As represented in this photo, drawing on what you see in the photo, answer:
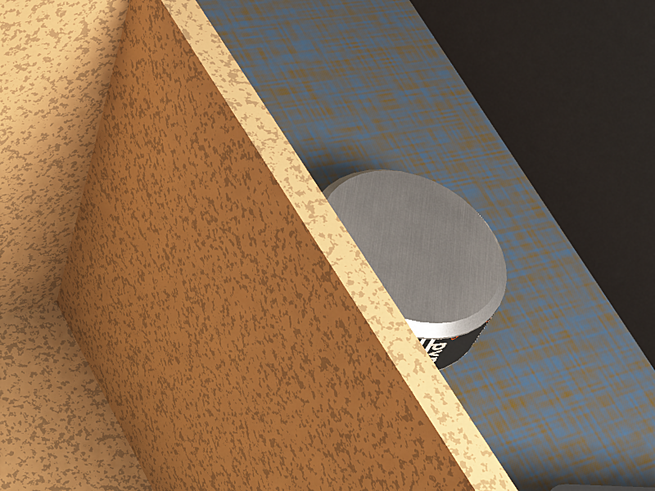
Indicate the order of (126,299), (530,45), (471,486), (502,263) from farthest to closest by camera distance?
(530,45)
(502,263)
(126,299)
(471,486)

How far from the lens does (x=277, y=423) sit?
36.7cm

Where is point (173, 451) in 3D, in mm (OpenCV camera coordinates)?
(-51, 68, 434)

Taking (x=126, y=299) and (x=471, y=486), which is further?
(x=126, y=299)

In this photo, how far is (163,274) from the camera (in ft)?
1.34

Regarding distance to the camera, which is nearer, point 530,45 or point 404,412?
point 404,412

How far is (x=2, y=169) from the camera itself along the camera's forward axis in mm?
414

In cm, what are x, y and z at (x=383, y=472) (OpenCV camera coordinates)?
(1.4, 5.7, 32.6)

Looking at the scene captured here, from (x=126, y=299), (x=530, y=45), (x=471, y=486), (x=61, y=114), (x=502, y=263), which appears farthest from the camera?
(x=530, y=45)

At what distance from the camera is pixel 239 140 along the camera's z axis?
0.35m

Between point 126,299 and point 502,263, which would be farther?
point 502,263

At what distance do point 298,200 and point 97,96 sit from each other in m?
0.10

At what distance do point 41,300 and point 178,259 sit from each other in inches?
4.41

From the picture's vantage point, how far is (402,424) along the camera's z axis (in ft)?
1.03

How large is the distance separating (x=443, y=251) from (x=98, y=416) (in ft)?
0.50

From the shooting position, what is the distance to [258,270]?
0.35m

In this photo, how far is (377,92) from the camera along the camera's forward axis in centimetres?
62.7

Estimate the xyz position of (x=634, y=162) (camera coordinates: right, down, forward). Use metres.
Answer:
(0.153, -0.041, 0.651)

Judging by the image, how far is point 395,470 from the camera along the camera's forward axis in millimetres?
321

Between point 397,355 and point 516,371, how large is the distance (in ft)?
0.80

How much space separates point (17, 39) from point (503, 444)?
25.7cm

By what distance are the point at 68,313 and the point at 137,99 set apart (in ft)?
0.40

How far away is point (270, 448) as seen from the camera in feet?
1.23
